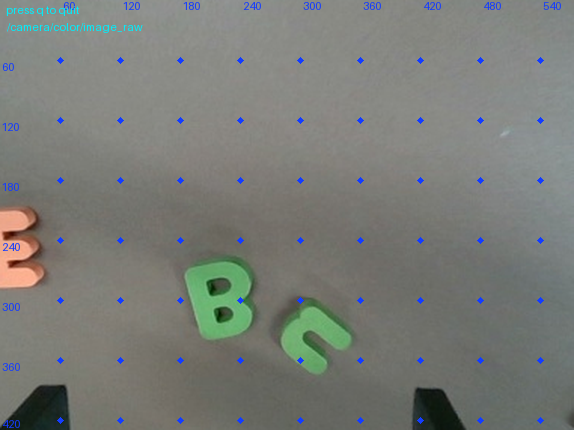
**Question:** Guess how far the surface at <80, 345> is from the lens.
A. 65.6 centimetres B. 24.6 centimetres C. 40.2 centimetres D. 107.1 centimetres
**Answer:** B

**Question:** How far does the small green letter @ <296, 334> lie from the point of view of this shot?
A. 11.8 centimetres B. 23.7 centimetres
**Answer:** B

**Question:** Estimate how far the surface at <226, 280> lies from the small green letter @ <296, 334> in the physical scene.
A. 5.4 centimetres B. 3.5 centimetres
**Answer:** B

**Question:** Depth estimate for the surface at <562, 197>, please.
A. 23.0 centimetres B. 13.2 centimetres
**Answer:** A

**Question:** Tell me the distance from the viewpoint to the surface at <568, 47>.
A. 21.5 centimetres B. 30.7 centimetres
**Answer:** A

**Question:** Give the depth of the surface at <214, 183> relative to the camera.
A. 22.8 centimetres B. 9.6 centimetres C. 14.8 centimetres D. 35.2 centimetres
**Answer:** A

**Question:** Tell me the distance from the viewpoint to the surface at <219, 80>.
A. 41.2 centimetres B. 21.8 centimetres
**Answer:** B

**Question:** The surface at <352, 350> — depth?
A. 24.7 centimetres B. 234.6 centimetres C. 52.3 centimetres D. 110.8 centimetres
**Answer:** A

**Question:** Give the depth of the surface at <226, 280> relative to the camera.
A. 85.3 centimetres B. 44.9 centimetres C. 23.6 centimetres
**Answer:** C

